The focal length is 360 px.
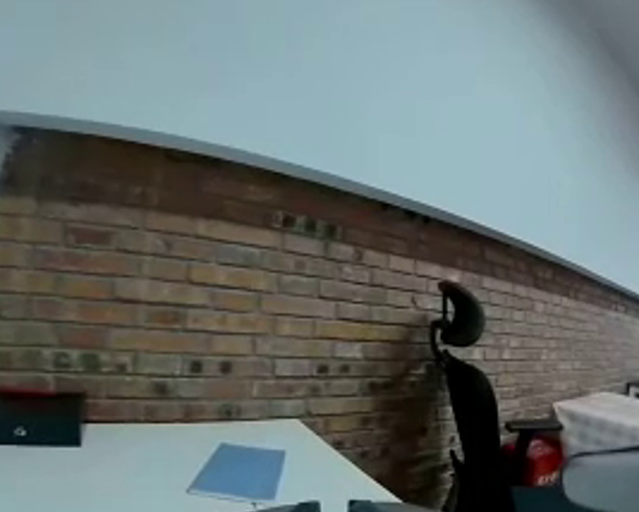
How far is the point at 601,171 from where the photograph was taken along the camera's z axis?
175.3cm

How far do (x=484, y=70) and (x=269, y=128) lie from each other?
92.6 centimetres

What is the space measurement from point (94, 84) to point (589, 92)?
234.5 cm

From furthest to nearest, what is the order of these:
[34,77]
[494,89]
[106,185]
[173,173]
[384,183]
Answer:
[494,89], [384,183], [173,173], [106,185], [34,77]

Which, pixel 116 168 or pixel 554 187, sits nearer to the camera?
pixel 116 168

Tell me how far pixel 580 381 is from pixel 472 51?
187.4 cm

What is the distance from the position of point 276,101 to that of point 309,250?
1.321 ft

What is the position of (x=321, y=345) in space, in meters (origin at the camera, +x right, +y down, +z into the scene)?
(0.007, 0.259, 1.025)

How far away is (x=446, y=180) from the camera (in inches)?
43.66

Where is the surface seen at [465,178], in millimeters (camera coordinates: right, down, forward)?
(475, -266, 1155)

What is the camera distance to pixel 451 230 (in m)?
1.31

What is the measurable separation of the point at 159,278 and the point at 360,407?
710 mm

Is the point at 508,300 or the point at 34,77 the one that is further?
the point at 508,300

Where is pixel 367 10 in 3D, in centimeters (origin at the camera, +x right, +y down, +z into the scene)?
(13.6, -73.9, 101.4)

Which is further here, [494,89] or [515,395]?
[515,395]

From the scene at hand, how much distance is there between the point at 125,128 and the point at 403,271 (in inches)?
35.10

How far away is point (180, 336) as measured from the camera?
85.0 centimetres

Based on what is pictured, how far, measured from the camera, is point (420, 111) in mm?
1079

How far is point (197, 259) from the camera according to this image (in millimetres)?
890

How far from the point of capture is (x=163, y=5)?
74.3 centimetres

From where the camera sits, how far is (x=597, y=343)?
1.92m

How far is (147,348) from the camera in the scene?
80.8cm

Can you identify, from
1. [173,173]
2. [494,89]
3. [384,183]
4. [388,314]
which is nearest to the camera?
[173,173]
